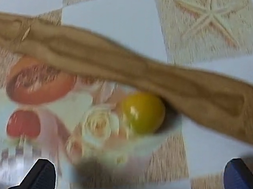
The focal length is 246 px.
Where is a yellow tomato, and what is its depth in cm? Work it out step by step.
Position in the image: (143, 112)
Edges: (134, 92), (154, 132)
Apparent size = sqrt((154 - 134)^2 + (132 - 92)^2) = 45 px
True size: about 2.2 cm
Depth = focal length * true size / apparent size = 246 * 2.2 / 45 = 12.0 cm
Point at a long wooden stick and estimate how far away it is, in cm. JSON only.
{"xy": [144, 73], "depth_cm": 13.0}
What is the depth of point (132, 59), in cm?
13.4
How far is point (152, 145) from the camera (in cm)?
12.9
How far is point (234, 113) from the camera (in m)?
0.117
